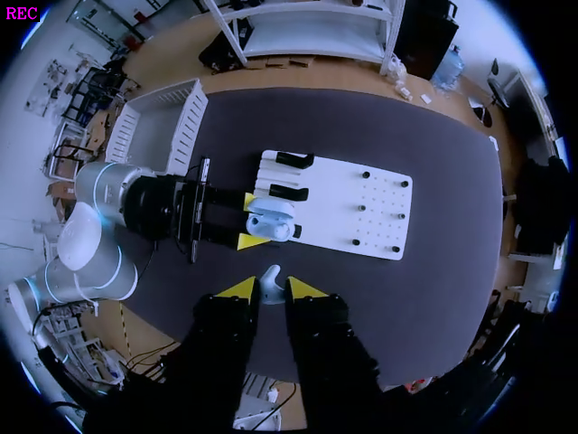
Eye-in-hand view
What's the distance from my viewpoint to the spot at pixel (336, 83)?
110.4 centimeters
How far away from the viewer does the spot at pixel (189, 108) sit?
35.2 centimeters
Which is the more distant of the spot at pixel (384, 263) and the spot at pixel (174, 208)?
The spot at pixel (384, 263)
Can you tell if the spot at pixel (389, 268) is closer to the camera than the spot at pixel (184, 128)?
Yep
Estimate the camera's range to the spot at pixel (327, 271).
32.5 centimeters
